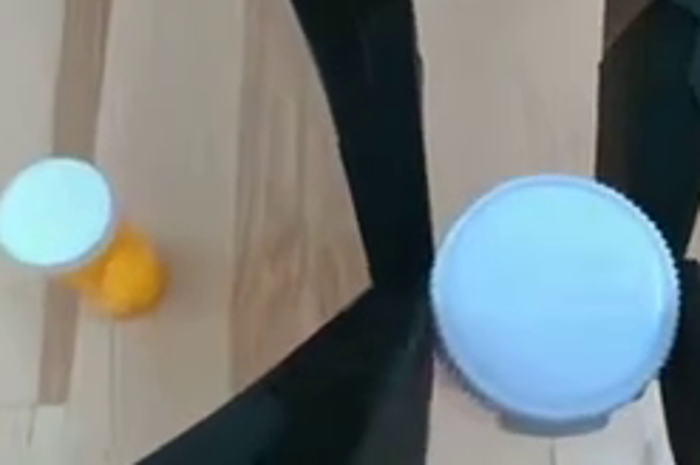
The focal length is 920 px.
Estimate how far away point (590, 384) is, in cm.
9.3
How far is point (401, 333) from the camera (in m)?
0.084
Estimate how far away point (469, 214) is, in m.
0.100
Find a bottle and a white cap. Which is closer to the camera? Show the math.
Bottle: pixel (66, 236), depth ~ 20.9 cm
White cap: pixel (556, 279), depth ~ 9.7 cm
Compare the depths: 9.7 < 20.9
Answer: white cap
